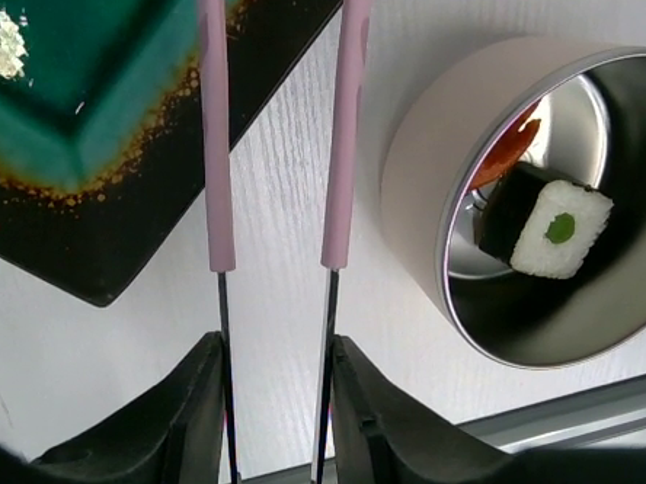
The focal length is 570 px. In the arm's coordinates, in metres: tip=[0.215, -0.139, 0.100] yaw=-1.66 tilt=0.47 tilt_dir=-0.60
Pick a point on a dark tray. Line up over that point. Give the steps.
Dark tray: at (61, 160)
Spot straight below the gripper: (229, 225)
Gap right in the picture: about -0.058 m
Gap up in the picture: about 0.033 m
Picture right, in the arm's axes = (cos(yaw), sin(yaw)) = (cos(-1.66), sin(-1.66)) = (-0.089, -0.996)
Picture up, in the arm's axes = (-sin(yaw), cos(yaw)) = (0.996, -0.089)
Move = gap right * picture right + gap up * picture up = -0.058 * (-0.089, -0.996) + 0.033 * (0.996, -0.089) = (0.038, 0.055) m
Target = tip + move = (0.215, -0.139) + (0.038, 0.055) = (0.253, -0.084) m
Length of the move = sqrt(0.038^2 + 0.055^2) = 0.067 m
Already lined up (within 0.02 m)? 0.067 >= 0.02, so no
